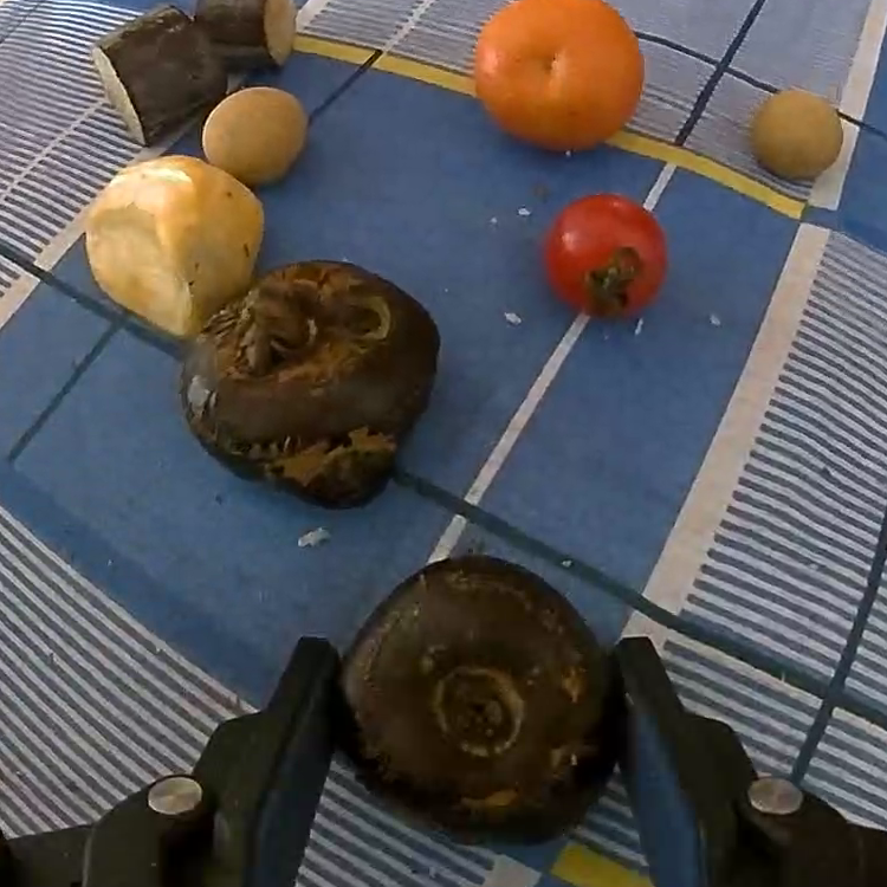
In actual dimensions, is the orange located at 556,60 or the red tomato located at 602,243 shorter in length? -> The red tomato
would the dark brown round fruit located at 477,685 travel farther from the camera or closer to it on its way to the orange located at 556,60? -> Farther
Is the width of the dark brown round fruit located at 477,685 larger than 2 centimeters? -> Yep
Should the red tomato located at 602,243 go down or up in the frame in order to reach the orange located at 556,60? -> Up
relative to the dark brown round fruit located at 477,685, is the red tomato located at 602,243 down or up in the photo -> Up
Toward which side of the image, left or right, must the red tomato located at 602,243 move to be horizontally centred? -> Left
